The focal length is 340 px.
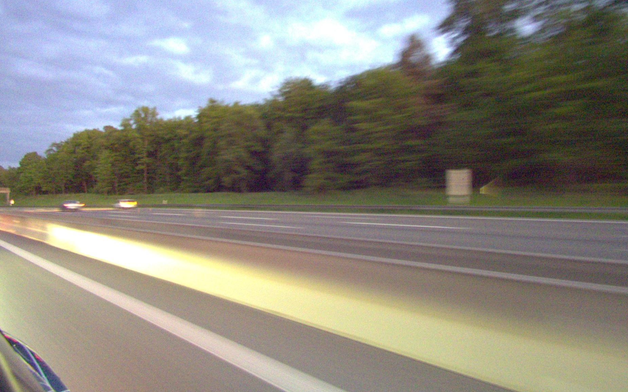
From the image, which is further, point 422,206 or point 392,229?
point 422,206

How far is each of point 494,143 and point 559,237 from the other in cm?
2200

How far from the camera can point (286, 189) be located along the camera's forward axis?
51.9m

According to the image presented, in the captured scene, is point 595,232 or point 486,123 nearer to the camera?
point 595,232

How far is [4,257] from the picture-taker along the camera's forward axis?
8.90 meters

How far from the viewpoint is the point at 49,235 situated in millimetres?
11547

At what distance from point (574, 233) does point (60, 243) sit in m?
17.5

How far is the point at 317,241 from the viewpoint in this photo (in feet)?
36.7

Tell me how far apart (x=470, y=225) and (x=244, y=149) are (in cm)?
4054

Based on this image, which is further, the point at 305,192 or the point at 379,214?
the point at 305,192

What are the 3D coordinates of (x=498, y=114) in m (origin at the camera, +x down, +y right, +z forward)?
(-6.94, 16.01, 30.00)

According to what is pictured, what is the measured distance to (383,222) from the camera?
755 inches

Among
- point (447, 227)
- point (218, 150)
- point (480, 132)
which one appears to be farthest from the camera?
point (218, 150)

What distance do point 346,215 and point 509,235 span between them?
14.8m

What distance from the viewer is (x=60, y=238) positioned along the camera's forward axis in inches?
417

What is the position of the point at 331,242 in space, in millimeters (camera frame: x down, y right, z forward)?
(1458, 563, 11039)

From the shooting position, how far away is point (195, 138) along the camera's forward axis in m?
70.2

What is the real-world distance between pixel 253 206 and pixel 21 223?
25.3 metres

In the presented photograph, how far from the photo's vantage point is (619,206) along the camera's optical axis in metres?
19.4

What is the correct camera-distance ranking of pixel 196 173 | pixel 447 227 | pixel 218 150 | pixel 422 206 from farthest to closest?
pixel 196 173
pixel 218 150
pixel 422 206
pixel 447 227

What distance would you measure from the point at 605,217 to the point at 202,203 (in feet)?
152

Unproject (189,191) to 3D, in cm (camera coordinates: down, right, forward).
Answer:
(-94, -2649, 7140)

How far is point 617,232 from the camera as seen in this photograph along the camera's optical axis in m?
12.7
